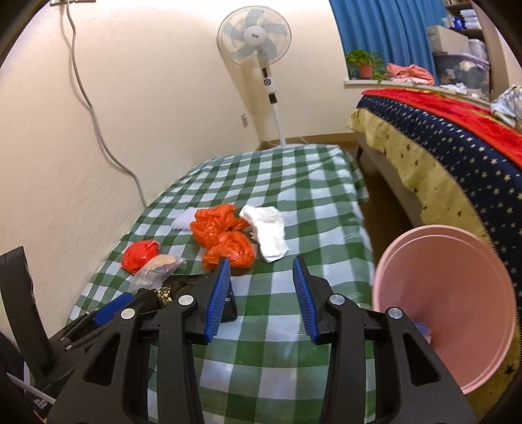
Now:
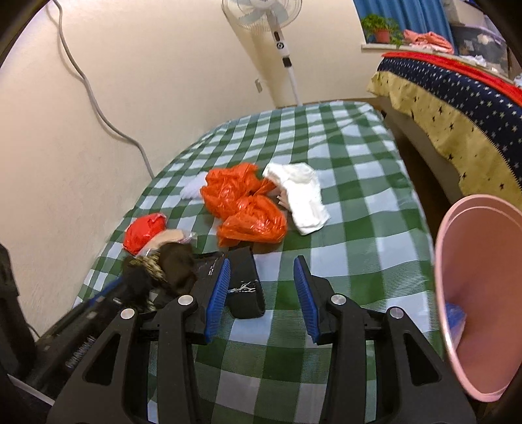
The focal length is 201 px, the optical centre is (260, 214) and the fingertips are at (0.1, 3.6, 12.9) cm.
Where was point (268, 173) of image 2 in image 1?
[244, 214]
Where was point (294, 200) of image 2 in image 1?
[262, 235]
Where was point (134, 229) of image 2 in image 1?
[132, 251]
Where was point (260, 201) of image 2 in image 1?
[236, 235]
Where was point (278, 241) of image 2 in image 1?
[248, 267]
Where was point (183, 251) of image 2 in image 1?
[175, 272]
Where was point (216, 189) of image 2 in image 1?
[203, 225]
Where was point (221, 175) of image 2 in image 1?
[206, 214]
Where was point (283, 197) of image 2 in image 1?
[254, 233]
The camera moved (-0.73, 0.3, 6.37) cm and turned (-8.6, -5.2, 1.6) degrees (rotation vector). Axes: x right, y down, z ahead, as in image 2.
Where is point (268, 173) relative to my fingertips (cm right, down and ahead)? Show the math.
In image 1: (244, 214)
Lens distortion: small
With the camera's turn undone = (244, 214) rotated by (8.6, 5.2, -1.6) degrees = (262, 184)
Shift in y = 184 - 173 = 11 px
Pixels from centre = 184 - 214 = -30 px
Depth = (focal length * move down - pixels from centre * move ahead) / shift = (201 * 0.3 - (-30) * 6.37) / 11 = (60.3 - (-191.1)) / 11 = 251.4 / 11 = 22.9 cm
Right of the camera = (x - centre x) * depth / focal length = (268 - 260) * 22.9 / 201 = 0.9 cm
Down from the camera = (y - centre y) * depth / focal length = (173 - 214) * 22.9 / 201 = -4.7 cm
Offset = (right, down, depth) - fingertips = (0.9, -4.7, 22.9) - (0.1, 3.6, 12.9) = (0.8, -8.3, 10.0) cm
Between the fingers? no
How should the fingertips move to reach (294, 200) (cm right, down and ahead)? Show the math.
In image 1: (262, 235)
Lens distortion: small
With the camera's turn undone = (262, 235) rotated by (8.6, 5.2, -1.6) degrees = (280, 204)
Shift in x = 280 - 294 = -14 px
Pixels from centre = 280 - 260 = 20 px
Depth = (focal length * move right - pixels from centre * move ahead) / shift = (201 * (-0.73) - 20 * 6.37) / (-14) = (-146.73 - 127.4) / (-14) = -274.13 / (-14) = 19.6 cm
Right of the camera = (x - centre x) * depth / focal length = (294 - 260) * 19.6 / 201 = 3.3 cm
Down from the camera = (y - centre y) * depth / focal length = (200 - 214) * 19.6 / 201 = -1.4 cm
Offset = (right, down, depth) - fingertips = (3.3, -1.4, 19.6) - (0.1, 3.6, 12.9) = (3.2, -5.0, 6.7) cm
Between the fingers? no
